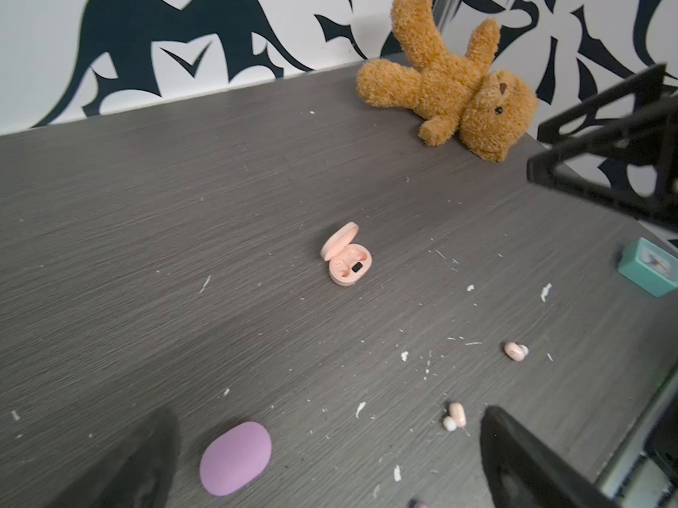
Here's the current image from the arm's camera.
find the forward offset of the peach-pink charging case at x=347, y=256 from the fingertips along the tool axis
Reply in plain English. Along the tool axis, the peach-pink charging case at x=347, y=256 sits beyond the tool tip by 11.2 inches.
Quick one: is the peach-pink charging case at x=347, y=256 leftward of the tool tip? No.
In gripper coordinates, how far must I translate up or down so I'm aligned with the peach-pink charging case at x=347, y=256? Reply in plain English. For the arm to point straight at the peach-pink charging case at x=347, y=256, its up/down shift in the tool frame is 3.8 inches down.
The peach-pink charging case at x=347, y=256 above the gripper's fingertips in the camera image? Yes.
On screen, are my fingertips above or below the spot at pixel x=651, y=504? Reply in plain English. In the frame, the fingertips are above the spot at pixel x=651, y=504.
